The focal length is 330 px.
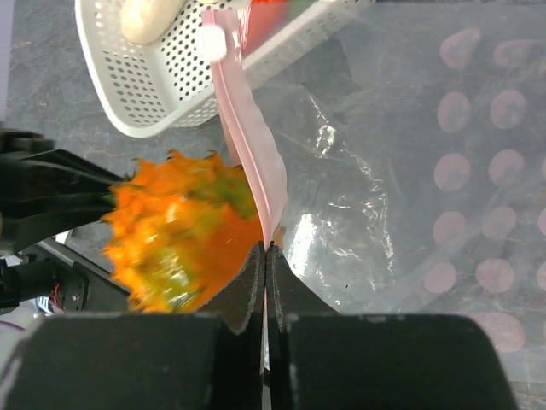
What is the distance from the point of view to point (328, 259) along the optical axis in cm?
34.8

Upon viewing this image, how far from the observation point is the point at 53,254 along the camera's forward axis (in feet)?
1.93

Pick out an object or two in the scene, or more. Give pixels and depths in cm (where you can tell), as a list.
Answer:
- clear dotted bag [444,171]
- fruit [183,231]: 15.5 cm

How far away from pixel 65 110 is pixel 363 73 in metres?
0.50

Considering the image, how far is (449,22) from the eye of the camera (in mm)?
285

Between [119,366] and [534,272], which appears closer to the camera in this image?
[119,366]

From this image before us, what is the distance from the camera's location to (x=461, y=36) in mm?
282

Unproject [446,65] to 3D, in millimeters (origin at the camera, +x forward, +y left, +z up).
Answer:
(288, -153, 122)

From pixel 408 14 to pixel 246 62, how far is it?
156 millimetres

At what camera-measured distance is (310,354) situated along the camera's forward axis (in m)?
0.03

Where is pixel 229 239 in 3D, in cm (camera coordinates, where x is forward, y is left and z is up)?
(16.4, 2.1, -1.7)

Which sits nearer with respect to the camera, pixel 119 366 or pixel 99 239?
pixel 119 366

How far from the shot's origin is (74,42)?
0.54m

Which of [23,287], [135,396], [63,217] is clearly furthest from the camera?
[23,287]

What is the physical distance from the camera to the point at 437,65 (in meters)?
0.29

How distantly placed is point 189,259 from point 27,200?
0.11 metres

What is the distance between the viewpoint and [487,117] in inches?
10.84

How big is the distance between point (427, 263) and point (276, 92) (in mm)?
233
